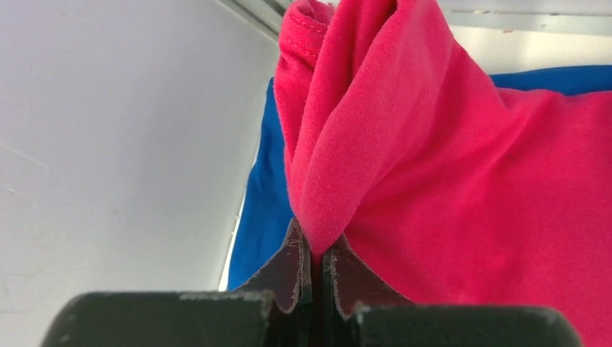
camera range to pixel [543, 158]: 18 cm
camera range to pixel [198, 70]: 31 cm
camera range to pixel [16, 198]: 23 cm
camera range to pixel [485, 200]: 18 cm
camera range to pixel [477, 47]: 24 cm
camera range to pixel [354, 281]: 8 cm
